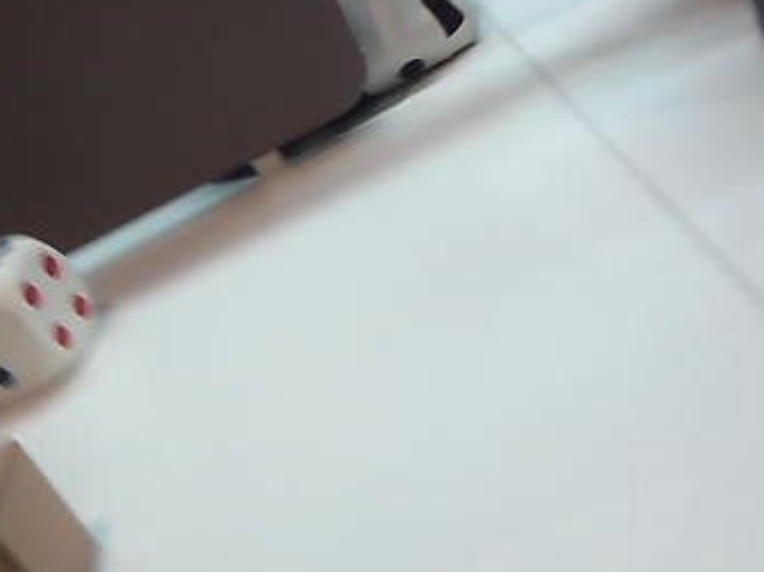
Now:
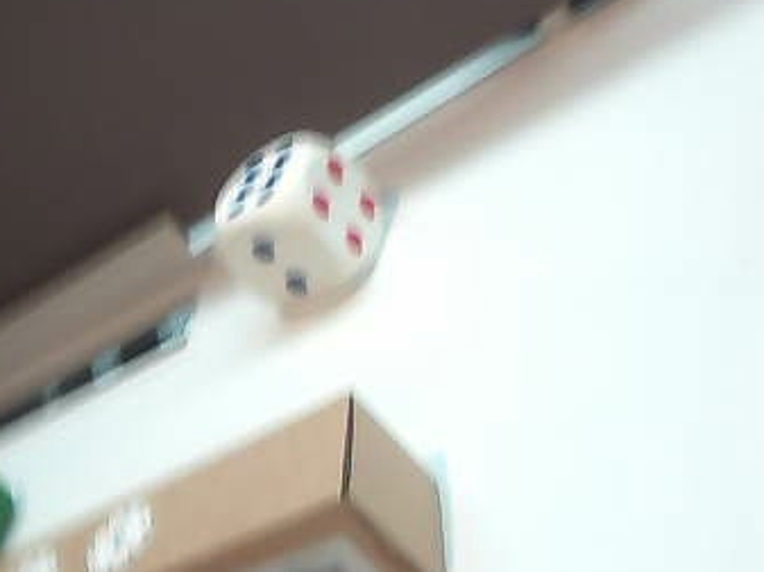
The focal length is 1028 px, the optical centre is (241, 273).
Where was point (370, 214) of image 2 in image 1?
[82, 312]
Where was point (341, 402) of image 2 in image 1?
[2, 449]
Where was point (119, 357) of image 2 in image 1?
out of view
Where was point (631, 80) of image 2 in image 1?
[322, 211]
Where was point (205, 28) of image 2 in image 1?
out of view
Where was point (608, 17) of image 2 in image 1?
[312, 164]
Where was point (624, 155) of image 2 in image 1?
[306, 267]
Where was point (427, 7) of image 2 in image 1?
[155, 140]
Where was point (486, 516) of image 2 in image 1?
[136, 569]
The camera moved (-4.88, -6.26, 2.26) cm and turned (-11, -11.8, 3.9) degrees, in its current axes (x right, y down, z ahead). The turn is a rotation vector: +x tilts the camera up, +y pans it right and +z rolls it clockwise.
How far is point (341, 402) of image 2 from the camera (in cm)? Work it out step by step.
Match in image 1: (2, 449)
Lens distortion: small
Corrected for the turn = (2, 449) rotated by (11, 11.8, -3.9) degrees = (226, 256)
Parallax in y = 256 - 402 = -146 px
Pixels from centre = 256 - 273 = -17 px
Depth = (focal length * move down - pixels from centre * move ahead) / parallax = (1028 * (-6.26) - (-17) * 2.26) / (-146) = (-6435.28 - (-38.42)) / (-146) = -6396.86 / (-146) = 43.8 cm
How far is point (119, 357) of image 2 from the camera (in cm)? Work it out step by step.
Match in image 1: out of view, so can't triangulate
Estimated depth: about 82.5 cm
